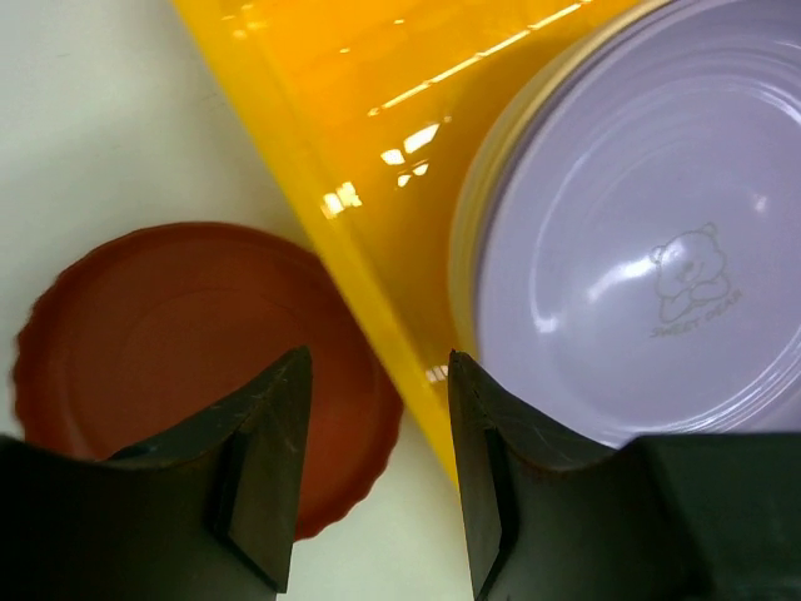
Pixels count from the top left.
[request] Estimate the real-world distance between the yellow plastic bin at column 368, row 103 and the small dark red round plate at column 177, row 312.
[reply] 0.129 m
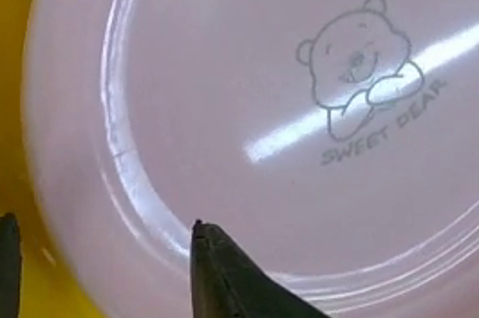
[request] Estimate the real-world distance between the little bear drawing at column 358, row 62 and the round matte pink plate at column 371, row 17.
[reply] 0.013 m
